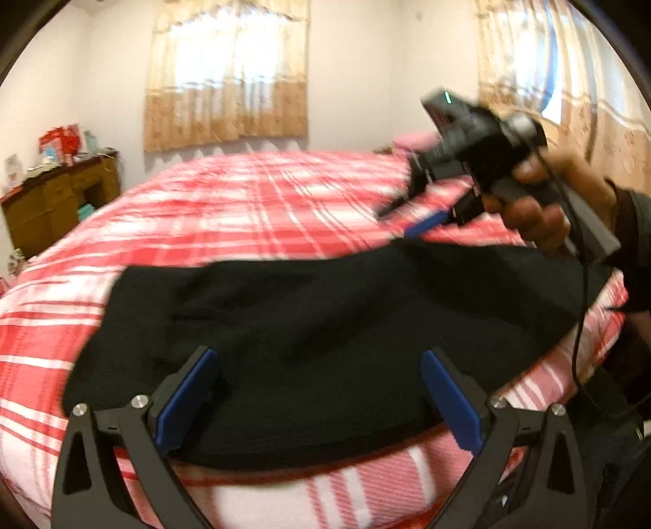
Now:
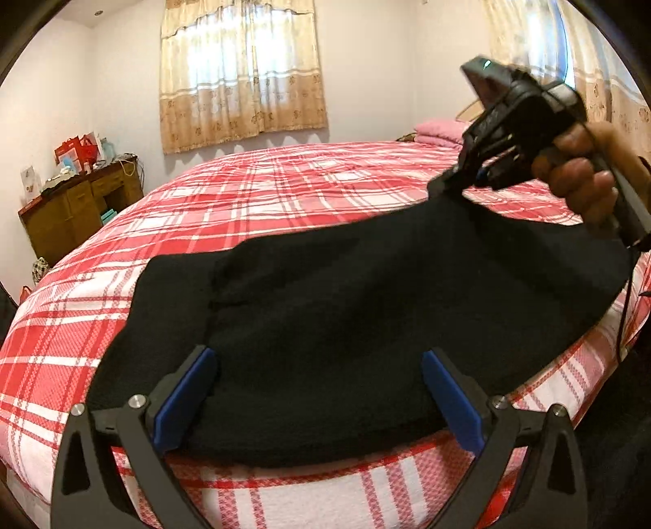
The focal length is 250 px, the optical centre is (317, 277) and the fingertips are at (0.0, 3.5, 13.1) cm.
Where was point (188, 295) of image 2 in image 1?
[155, 306]
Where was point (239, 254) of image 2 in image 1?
[203, 269]
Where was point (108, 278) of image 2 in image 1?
[82, 282]
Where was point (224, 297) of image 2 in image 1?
[189, 311]
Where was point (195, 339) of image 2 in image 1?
[161, 350]
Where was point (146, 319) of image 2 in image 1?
[115, 328]
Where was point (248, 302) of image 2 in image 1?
[211, 317]
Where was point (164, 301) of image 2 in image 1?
[133, 310]
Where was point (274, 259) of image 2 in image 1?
[235, 276]
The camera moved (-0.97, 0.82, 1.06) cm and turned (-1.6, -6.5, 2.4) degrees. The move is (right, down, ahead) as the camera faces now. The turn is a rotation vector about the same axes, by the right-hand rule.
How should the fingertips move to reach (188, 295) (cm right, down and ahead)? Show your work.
In image 1: (155, 306)
Lens distortion: too large to triangulate
Depth ≈ 13.0 cm
Right of the camera ≈ -7.4 cm
Down from the camera ≈ 1.0 cm
Offset = (right, down, depth) - fingertips = (-7.4, 1.0, 13.0) - (0.0, 3.5, 13.1) = (-7.4, -2.5, -0.1) cm
Between the fingers? no
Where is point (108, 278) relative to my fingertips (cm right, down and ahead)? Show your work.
In image 1: (82, 282)
Lens distortion: too large to triangulate
Depth ≈ 15.8 cm
Right of the camera ≈ -17.9 cm
Down from the camera ≈ 0.0 cm
Offset = (right, down, depth) - fingertips = (-17.9, 0.0, 15.8) - (0.0, 3.5, 13.1) = (-17.9, -3.5, 2.7) cm
Between the fingers? no
